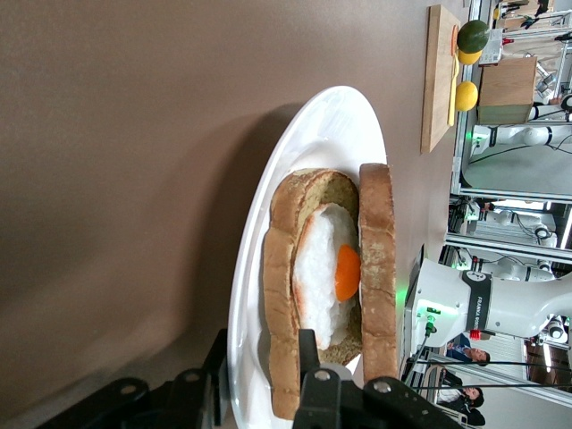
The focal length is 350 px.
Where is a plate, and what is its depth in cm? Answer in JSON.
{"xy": [334, 133], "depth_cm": 21.2}
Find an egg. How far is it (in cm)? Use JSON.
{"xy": [326, 259], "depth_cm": 19.5}
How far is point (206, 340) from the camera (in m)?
0.167
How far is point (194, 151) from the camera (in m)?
0.145
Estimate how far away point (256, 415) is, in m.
0.162
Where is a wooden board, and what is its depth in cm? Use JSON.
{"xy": [441, 20], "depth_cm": 57.2}
